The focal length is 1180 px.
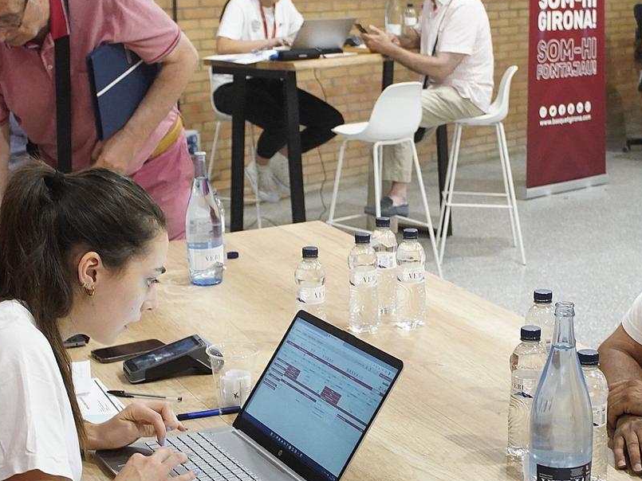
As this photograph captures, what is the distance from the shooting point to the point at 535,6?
280 inches

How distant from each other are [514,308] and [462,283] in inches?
26.2

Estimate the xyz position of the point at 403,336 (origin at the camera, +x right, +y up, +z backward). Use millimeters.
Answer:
(174, -204, -2502)

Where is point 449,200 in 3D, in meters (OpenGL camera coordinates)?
(0.69, 0.21, -6.38)

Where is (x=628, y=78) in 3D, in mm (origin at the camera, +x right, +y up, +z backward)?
(2696, 1420, -10456)

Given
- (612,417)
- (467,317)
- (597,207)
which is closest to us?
(612,417)

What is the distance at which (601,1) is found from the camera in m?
7.50

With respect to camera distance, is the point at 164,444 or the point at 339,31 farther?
the point at 339,31

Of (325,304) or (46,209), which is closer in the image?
(46,209)

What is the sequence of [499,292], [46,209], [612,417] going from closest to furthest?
1. [46,209]
2. [612,417]
3. [499,292]

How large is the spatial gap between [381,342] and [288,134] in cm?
367

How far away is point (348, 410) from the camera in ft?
5.74

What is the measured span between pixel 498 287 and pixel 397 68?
132 inches

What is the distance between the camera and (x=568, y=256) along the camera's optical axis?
6227mm

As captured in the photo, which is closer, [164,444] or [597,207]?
[164,444]

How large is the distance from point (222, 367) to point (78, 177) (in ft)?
2.35

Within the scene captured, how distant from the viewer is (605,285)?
221 inches

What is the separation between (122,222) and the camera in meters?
1.67

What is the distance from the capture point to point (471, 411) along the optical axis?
2.09m

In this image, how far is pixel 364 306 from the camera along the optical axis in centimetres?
256

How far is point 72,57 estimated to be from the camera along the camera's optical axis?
3356 mm

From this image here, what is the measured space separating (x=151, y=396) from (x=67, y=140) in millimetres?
1353

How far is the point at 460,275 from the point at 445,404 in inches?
151
